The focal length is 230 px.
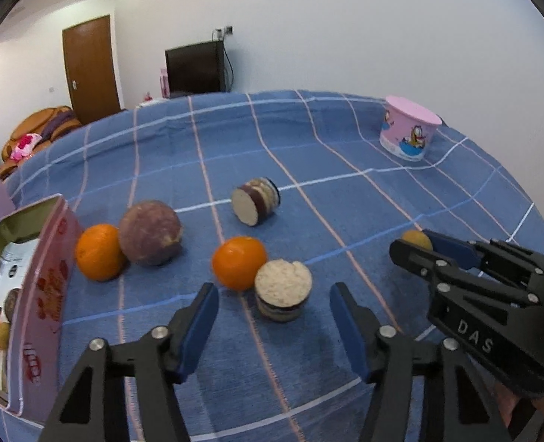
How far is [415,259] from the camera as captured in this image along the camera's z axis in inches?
4.71

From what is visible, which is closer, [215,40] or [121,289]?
[121,289]

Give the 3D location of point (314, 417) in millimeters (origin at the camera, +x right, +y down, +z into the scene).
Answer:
(23, 105, 87)

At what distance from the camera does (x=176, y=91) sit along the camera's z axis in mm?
1613

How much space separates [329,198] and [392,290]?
111 mm

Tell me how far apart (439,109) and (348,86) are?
1.483 feet

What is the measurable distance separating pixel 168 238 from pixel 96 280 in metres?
0.082

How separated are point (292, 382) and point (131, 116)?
0.373 metres

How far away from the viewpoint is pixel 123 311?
0.125 meters

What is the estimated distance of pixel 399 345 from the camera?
0.201 ft

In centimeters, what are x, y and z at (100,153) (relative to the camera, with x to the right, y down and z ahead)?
(-24.7, -10.0, 25.2)

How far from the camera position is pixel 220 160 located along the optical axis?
0.894 ft

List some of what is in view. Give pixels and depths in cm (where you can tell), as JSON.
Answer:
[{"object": "round purple fruit", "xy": [150, 232], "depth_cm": 13.4}, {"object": "orange", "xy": [238, 262], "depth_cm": 13.3}, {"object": "pink tin", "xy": [43, 295]}]

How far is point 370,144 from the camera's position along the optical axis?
0.340 m

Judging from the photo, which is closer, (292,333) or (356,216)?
(292,333)

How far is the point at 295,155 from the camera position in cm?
28.7

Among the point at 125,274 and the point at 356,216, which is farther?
the point at 356,216

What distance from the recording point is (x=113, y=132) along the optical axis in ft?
0.848
